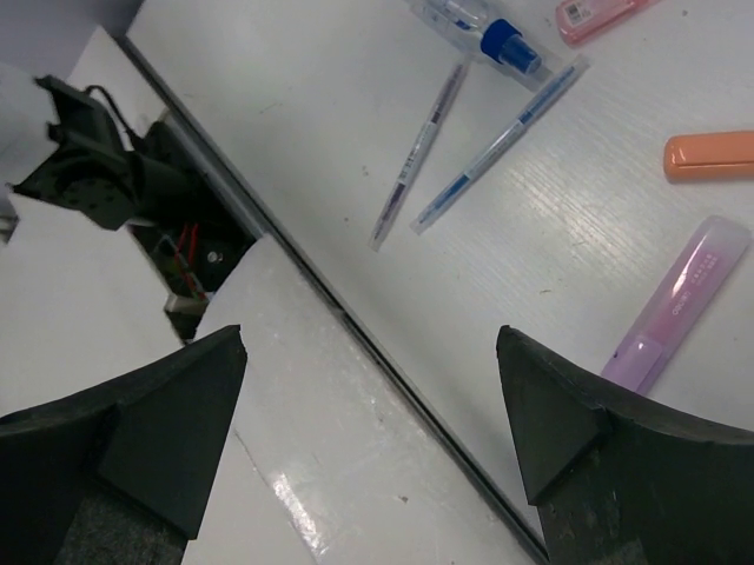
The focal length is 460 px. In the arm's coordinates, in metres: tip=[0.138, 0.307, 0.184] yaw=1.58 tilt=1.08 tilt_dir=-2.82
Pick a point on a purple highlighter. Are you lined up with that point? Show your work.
Purple highlighter: pixel (678, 308)
Going straight down, the gripper lands at: (511, 337)
Error right in the picture ≈ 0.091 m
Error up in the picture ≈ 0.016 m
Picture right, in the arm's axes = (cos(yaw), sin(yaw)) = (cos(1.58), sin(1.58)) = (-0.009, 1.000)
Picture up, in the arm's axes = (-sin(yaw), cos(yaw)) = (-1.000, -0.009)
Move = error right × picture right + error up × picture up = 0.091 × (-0.009, 1.000) + 0.016 × (-1.000, -0.009) = (-0.017, 0.091) m
New position = tip + move = (0.138, 0.307) + (-0.017, 0.091) = (0.121, 0.398) m
Distance to move = √((-0.017)² + 0.091²) = 0.093 m
Lined up (within 0.02 m)? 0.093 ≥ 0.02, so no
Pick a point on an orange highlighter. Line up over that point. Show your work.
Orange highlighter: pixel (710, 155)
Going straight down, the gripper lands at: (511, 337)
Error right in the picture ≈ 0.111 m
Error up in the picture ≈ 0.095 m
Picture right, in the arm's axes = (cos(yaw), sin(yaw)) = (cos(1.58), sin(1.58)) = (-0.009, 1.000)
Picture up, in the arm's axes = (-sin(yaw), cos(yaw)) = (-1.000, -0.009)
Move = error right × picture right + error up × picture up = 0.111 × (-0.009, 1.000) + 0.095 × (-1.000, -0.009) = (-0.096, 0.110) m
New position = tip + move = (0.138, 0.307) + (-0.096, 0.110) = (0.042, 0.417) m
Distance to move = √((-0.096)² + 0.110²) = 0.146 m
Lined up to begin with (within 0.02 m)? 0.146 ≥ 0.02, so no
